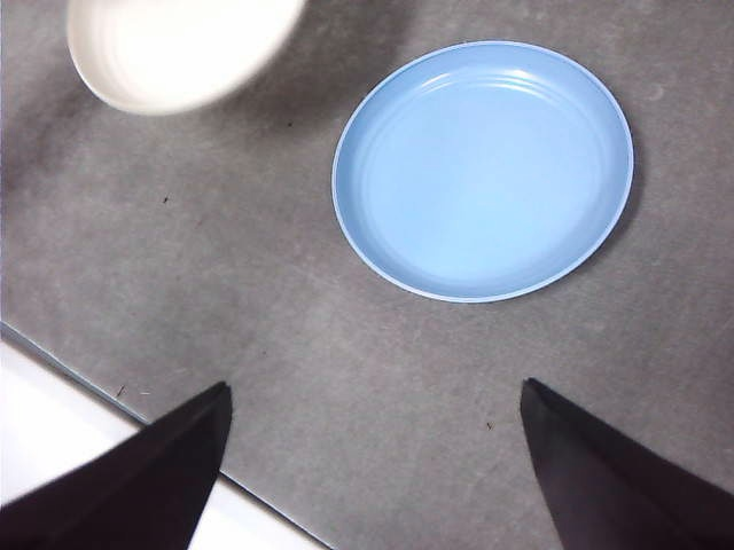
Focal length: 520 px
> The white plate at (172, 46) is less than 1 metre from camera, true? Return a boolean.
true
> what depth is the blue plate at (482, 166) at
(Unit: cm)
37.1 centimetres
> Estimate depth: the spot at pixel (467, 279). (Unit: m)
0.345 metres
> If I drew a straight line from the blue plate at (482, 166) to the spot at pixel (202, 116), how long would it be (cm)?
25.1 centimetres
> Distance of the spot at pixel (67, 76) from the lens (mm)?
517 millimetres
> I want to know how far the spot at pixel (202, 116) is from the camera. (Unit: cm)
45.5 centimetres
